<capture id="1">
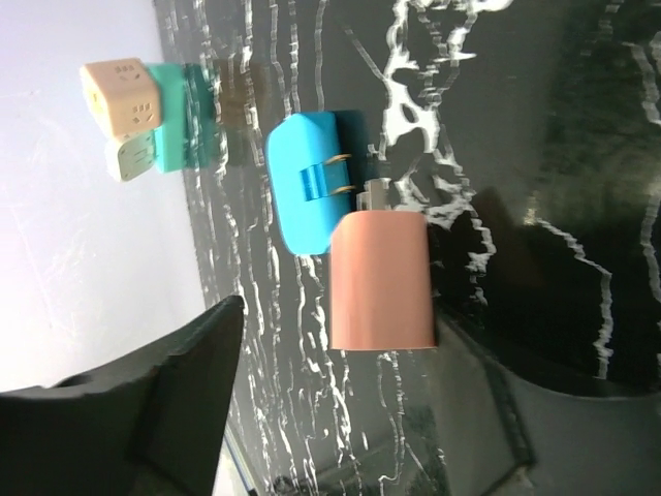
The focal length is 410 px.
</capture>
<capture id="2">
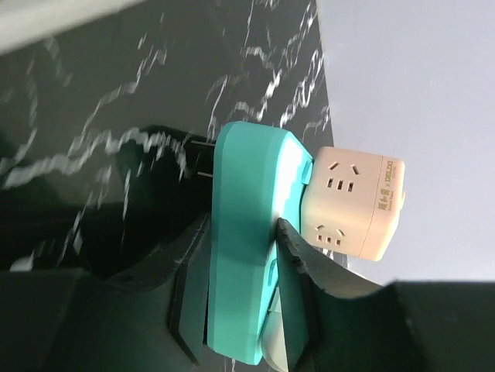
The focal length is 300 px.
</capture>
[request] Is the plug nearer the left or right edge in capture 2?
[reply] right
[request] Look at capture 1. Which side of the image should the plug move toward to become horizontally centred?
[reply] right
